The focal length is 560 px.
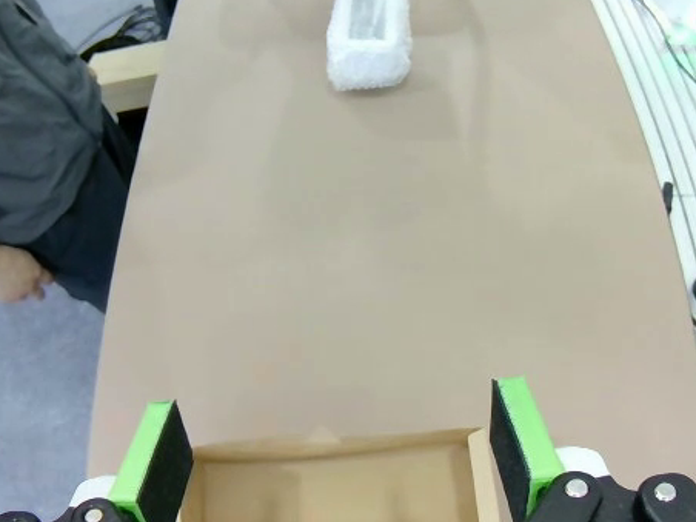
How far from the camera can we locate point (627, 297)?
50.5cm

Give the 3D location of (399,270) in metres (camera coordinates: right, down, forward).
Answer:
(0.050, 0.009, 0.540)

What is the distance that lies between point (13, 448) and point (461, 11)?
1645 millimetres

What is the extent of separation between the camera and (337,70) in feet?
1.971

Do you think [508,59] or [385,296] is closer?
[385,296]

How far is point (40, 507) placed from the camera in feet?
4.392

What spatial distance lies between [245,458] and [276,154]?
0.325 m

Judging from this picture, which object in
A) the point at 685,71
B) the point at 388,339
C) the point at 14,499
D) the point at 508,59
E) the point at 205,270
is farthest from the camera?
the point at 14,499

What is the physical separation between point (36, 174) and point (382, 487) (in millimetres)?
566

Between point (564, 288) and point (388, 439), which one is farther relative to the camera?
point (564, 288)

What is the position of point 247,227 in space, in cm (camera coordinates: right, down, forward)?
(-10.5, -3.5, 57.6)

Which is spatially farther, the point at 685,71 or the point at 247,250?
the point at 685,71

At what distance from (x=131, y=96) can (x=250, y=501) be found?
1554mm

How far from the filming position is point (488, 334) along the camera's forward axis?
504 millimetres

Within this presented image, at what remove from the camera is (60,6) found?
7.285ft

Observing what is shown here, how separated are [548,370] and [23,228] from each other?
0.674m

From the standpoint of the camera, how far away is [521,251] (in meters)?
0.537

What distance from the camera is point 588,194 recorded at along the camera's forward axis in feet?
1.820

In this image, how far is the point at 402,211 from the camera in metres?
0.567

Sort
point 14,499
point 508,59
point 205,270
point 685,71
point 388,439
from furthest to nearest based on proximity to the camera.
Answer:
point 14,499
point 685,71
point 508,59
point 205,270
point 388,439

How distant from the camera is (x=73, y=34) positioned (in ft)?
6.943

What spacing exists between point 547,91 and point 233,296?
42.8 centimetres

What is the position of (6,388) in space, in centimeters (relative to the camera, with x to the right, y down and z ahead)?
(-106.6, 40.9, 150.0)
